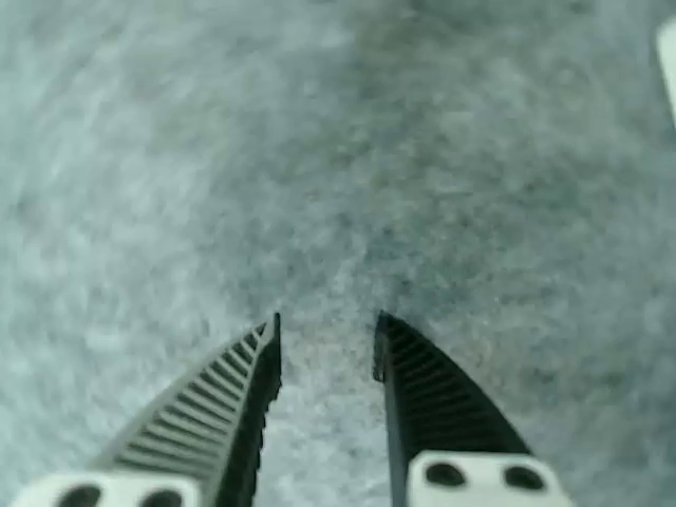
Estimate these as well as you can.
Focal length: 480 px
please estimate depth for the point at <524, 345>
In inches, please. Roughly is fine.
5 in, roughly.
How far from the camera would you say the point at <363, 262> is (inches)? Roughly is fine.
I'd estimate 5 in.
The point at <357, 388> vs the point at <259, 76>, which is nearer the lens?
Closer: the point at <259, 76>
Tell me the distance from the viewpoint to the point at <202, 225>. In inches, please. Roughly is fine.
About 5 in.
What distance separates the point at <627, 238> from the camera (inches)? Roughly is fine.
Looks like 5 in.
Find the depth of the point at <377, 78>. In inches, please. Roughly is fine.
About 4 in from the camera.
